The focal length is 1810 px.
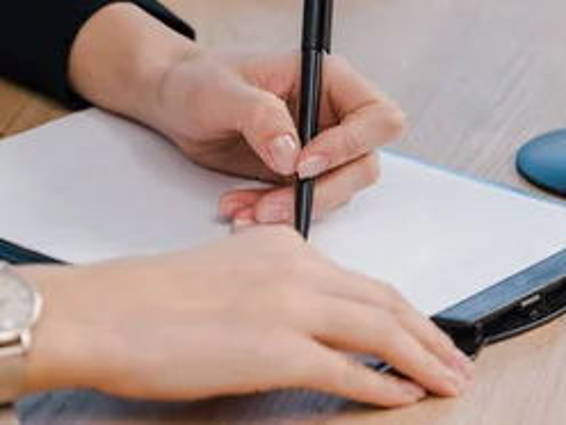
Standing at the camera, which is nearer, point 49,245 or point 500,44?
point 49,245

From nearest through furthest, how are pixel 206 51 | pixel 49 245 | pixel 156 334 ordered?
pixel 156 334 < pixel 49 245 < pixel 206 51

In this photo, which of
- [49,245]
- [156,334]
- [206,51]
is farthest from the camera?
[206,51]

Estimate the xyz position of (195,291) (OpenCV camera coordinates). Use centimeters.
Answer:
(-4, 4, 87)

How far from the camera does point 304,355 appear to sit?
0.86 m

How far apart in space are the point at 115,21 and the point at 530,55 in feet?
1.05

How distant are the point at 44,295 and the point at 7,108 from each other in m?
0.44

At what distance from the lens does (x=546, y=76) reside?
4.37 feet

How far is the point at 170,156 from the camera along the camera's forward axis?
3.83ft

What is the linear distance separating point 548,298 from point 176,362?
238 mm

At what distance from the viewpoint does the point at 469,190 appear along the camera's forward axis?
1.11 meters

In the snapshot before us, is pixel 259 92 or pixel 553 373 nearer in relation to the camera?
pixel 553 373

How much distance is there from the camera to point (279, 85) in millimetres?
1164

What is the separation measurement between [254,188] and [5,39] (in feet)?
0.96

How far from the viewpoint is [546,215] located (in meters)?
1.07

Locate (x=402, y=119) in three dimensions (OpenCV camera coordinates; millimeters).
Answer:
(73, -57, 1108)

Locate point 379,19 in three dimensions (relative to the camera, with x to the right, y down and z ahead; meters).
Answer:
(0.08, -0.15, 1.45)

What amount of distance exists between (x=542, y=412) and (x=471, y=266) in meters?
0.14

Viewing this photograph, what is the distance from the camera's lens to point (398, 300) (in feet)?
2.96

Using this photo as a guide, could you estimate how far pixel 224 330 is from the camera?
858mm

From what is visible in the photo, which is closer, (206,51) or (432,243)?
(432,243)

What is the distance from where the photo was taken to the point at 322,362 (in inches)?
33.7
